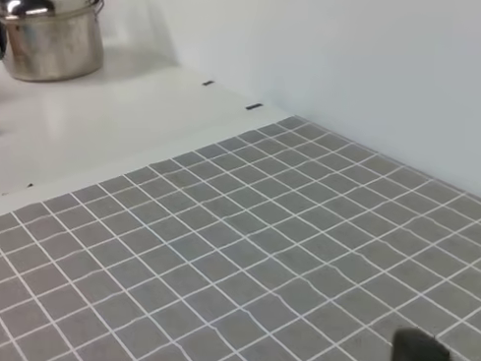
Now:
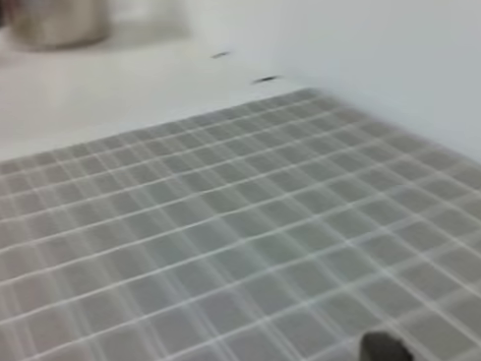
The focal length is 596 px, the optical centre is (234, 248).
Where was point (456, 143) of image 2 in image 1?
[422, 166]
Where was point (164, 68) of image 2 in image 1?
[160, 98]
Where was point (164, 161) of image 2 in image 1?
[188, 189]
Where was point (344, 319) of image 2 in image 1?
[360, 312]
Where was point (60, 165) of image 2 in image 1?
[100, 196]
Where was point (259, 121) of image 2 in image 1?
[257, 149]
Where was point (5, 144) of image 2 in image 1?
[44, 178]
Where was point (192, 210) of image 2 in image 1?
[223, 232]
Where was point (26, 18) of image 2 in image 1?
[27, 54]
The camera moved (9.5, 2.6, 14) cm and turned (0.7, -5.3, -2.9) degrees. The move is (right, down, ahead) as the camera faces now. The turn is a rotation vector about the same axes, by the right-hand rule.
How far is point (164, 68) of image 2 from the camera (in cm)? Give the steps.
In image 1: (160, 98)
Lens distortion: small
Corrected for the turn = (160, 98) rotated by (-0.7, 5.3, 2.9) degrees = (223, 105)
Parallax in x = 223 - 164 = 59 px
Pixels from centre = 223 - 234 = -11 px
Depth = (focal length * move right - pixels from centre * move ahead) / parallax = (596 * 9.5 - (-11) * 14) / 59 = (5662 - (-154)) / 59 = 5816 / 59 = 98.6 cm
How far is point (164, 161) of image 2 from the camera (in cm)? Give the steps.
In image 1: (188, 189)
Lens distortion: small
Corrected for the turn = (188, 189) rotated by (-0.7, 5.3, 2.9) degrees = (246, 196)
Parallax in x = 246 - 164 = 82 px
Pixels from centre = 246 - 234 = 12 px
Depth = (focal length * move right - pixels from centre * move ahead) / parallax = (596 * 9.5 - 12 * 14) / 82 = (5662 - 168) / 82 = 5494 / 82 = 67.0 cm
